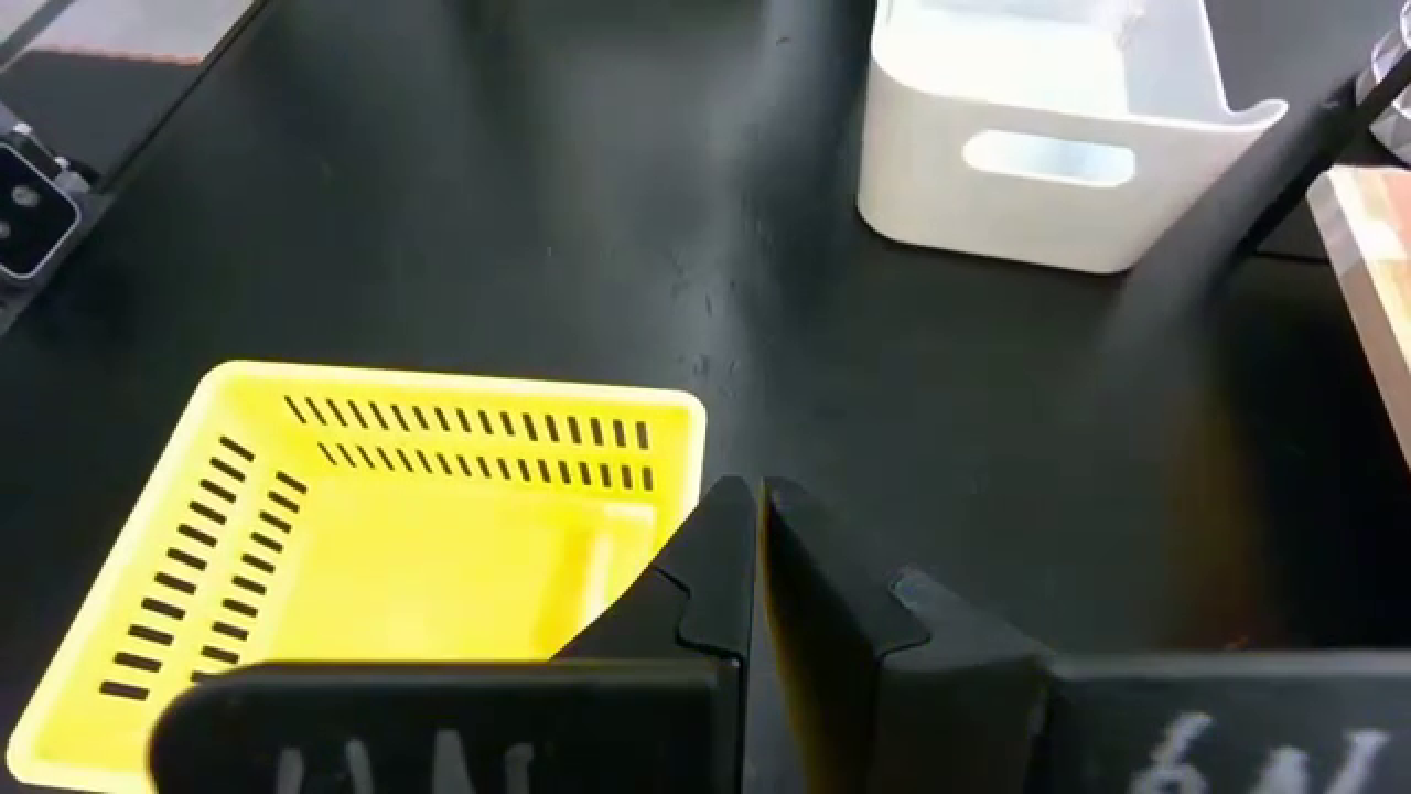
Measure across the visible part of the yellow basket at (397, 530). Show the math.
Physical span ≈ 16.5 cm
Opposite edges: (76, 616), (700, 403)
Apparent span = √((700 - 76)² + (616 - 403)²) = 659 px
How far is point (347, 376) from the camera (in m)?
0.212
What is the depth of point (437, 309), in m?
0.296
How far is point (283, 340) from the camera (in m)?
0.289
